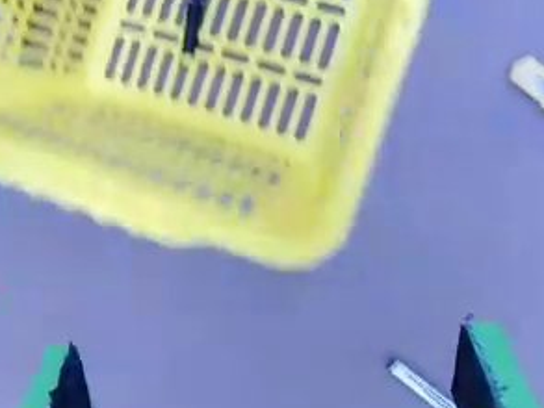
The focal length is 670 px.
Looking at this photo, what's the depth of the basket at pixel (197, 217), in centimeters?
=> 30.0 centimeters
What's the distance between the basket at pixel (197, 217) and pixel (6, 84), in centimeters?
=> 18.5 centimeters
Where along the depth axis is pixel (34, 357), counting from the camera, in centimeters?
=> 53.3 centimeters
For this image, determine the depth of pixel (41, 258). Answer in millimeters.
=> 521 millimeters
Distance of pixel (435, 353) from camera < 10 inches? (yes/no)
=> no
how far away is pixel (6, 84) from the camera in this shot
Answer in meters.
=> 0.397 meters
